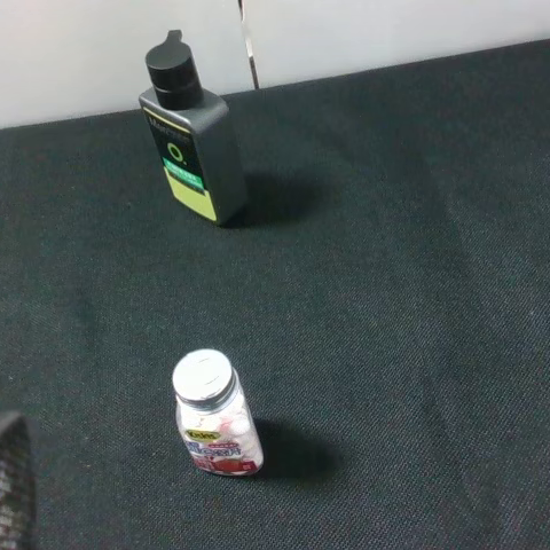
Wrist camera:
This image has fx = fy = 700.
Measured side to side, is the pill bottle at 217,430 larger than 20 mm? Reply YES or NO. YES
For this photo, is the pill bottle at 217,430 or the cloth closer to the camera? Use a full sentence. In the comparison between the pill bottle at 217,430 and the cloth, the closer to the camera is the pill bottle.
